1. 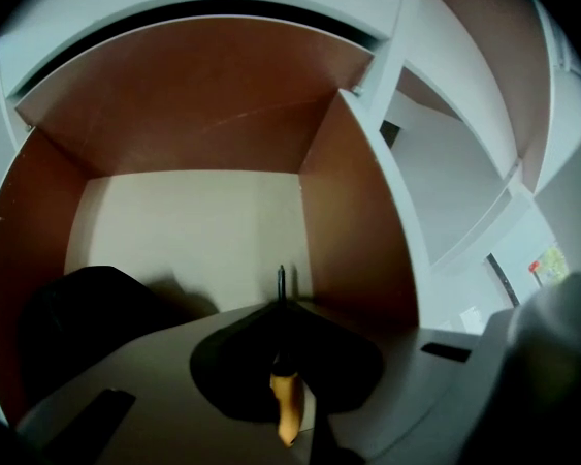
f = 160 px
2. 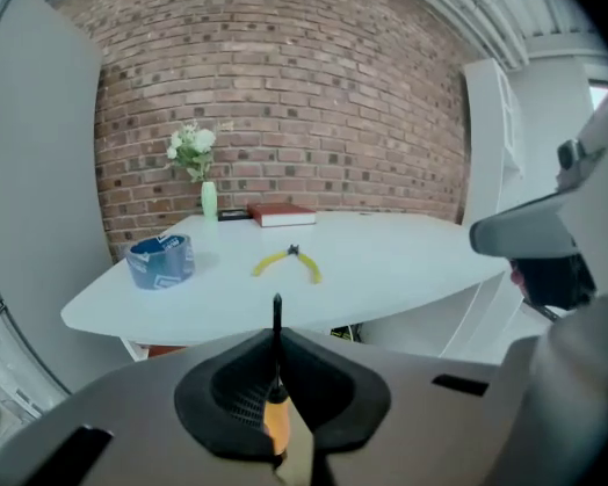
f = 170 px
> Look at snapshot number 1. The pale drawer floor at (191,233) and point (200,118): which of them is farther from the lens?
The pale drawer floor at (191,233)
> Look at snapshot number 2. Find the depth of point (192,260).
20.5 cm
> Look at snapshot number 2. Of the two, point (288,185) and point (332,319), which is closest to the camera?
Point (332,319)
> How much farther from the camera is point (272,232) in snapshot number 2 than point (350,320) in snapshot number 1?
33.5 cm
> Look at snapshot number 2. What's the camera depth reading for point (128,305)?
12.6 cm
